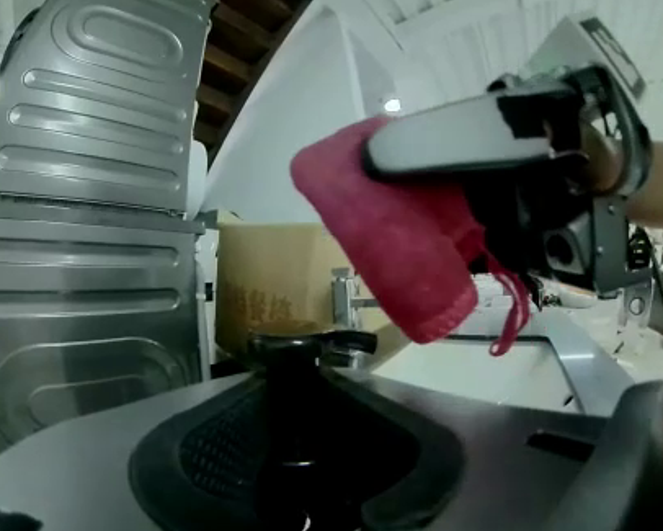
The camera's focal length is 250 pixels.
Query: What distance is the cloth at (402, 244) from the camera at? (Unit: millimeters)
Result: 98 mm.
Query: Compute the norm of the vector from pixel (242, 49) to the cloth at (402, 244). (Unit: millimeters)
Result: 1940 mm.
Query: Which is nearer to the camera, would you say: pixel (84, 178) or pixel (242, 49)?
Result: Pixel (84, 178).
Query: Which sits closer to the camera, pixel (315, 265) or pixel (466, 67), in this frame?
Result: Pixel (315, 265).
Query: Determine the distance from pixel (209, 255) to pixel (160, 327). (Unit: millimeters)
Result: 604 mm.
Query: camera to pixel (160, 327) distance pls
(Unit: millimeters)
Result: 439 mm.
Query: How far is it from pixel (466, 67) over to pixel (211, 40)? (Unit: millimeters)
Result: 2354 mm.
